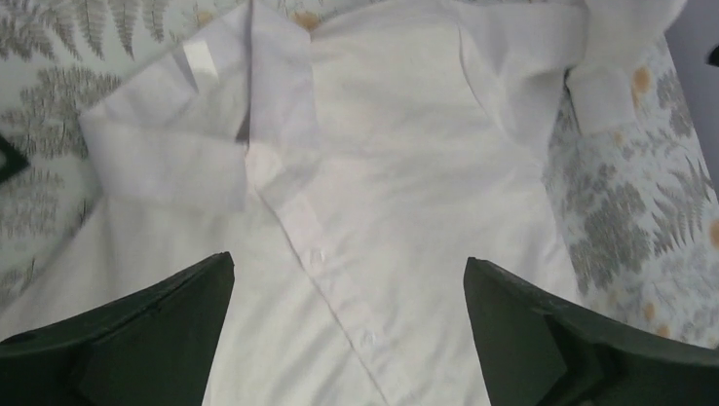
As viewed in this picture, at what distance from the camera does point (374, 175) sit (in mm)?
350

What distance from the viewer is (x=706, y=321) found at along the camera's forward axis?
1.757ft

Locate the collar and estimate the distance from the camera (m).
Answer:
(259, 124), 0.313 m

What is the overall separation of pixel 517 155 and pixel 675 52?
0.318 metres

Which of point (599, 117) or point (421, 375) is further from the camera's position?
point (599, 117)

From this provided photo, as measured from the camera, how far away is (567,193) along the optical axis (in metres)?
0.446

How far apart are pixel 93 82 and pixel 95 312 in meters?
0.236

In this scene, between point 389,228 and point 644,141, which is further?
point 644,141

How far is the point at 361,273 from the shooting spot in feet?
1.111

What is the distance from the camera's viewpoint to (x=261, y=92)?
315 mm

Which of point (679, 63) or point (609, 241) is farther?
point (679, 63)

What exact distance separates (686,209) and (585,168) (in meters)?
0.189

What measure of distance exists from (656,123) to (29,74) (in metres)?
0.624

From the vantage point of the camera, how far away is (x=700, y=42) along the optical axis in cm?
53.1

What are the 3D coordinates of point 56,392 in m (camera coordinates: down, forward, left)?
(0.029, 0.061, 0.046)

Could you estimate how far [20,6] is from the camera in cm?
25.7

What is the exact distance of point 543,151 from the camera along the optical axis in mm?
432

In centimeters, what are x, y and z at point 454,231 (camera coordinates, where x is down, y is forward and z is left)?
(2.6, 37.8, -8.5)
